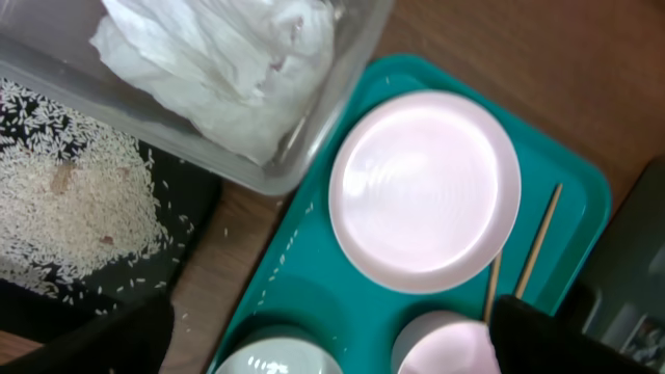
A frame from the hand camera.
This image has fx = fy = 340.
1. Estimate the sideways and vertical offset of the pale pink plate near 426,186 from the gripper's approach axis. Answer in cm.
Right by 9.0 cm; down by 7.1 cm
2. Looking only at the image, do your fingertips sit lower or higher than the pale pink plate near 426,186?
Lower
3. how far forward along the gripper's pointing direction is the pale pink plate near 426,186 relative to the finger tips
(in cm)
22.6 cm
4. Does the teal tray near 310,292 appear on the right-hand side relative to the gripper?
Nope
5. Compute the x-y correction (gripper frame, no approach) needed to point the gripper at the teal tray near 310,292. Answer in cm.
Left by 2.3 cm; down by 16.3 cm
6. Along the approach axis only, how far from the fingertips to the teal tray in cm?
17.9 cm
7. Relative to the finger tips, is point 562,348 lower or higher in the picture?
Lower
